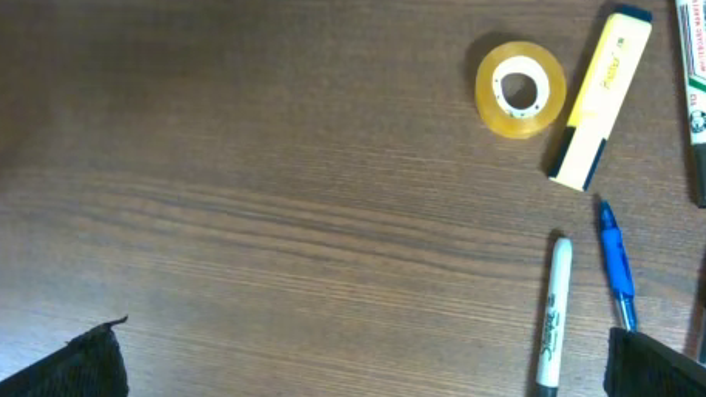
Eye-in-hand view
Operator: What's the camera's distance to the markers at (697, 82)?
a. 28.2 cm b. 15.8 cm
Robot: a
Operator: What's the camera's distance to the point at (275, 292)?
a. 208.0 cm b. 113.4 cm c. 61.8 cm d. 33.7 cm
Robot: d
Operator: What's the camera's distance to the tape roll at (521, 90)?
a. 324.7 cm b. 149.0 cm c. 68.4 cm d. 31.4 cm
Robot: d
Operator: What's the camera's distance to the point at (116, 127)?
a. 18.5 cm b. 4.7 cm c. 36.7 cm d. 9.3 cm
Robot: c
Operator: What's the camera's distance to the point at (526, 189)?
a. 16.4 cm b. 31.0 cm c. 58.5 cm
Robot: b
Operator: What's the camera's distance to the point at (206, 335)?
a. 23.0 cm b. 34.4 cm
Robot: b
